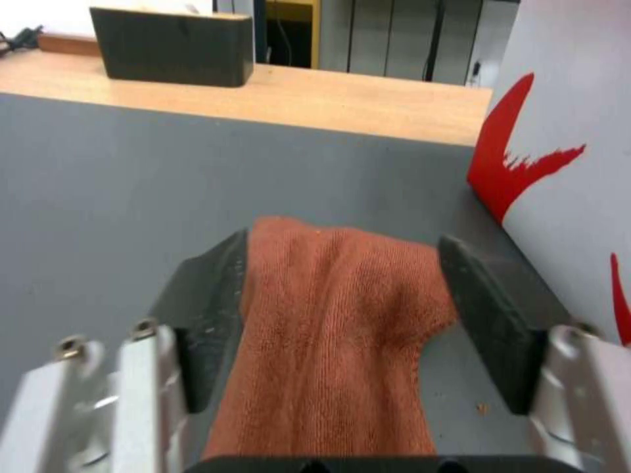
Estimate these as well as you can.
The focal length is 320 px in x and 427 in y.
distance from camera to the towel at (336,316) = 14.2 cm
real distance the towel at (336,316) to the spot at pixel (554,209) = 16.8 cm
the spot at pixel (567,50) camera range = 20.2 cm
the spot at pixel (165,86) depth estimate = 50.8 cm
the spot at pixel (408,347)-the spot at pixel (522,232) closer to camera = the spot at pixel (408,347)
